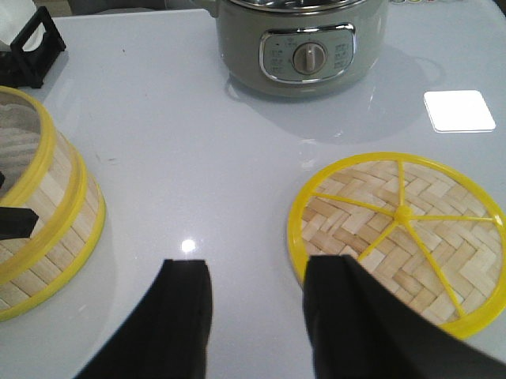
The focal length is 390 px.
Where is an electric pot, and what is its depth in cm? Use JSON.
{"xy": [287, 47], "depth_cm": 47.8}
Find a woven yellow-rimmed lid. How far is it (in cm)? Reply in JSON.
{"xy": [419, 224], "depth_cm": 38.1}
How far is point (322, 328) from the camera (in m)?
0.082
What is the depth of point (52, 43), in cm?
68.0
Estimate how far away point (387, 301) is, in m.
0.081
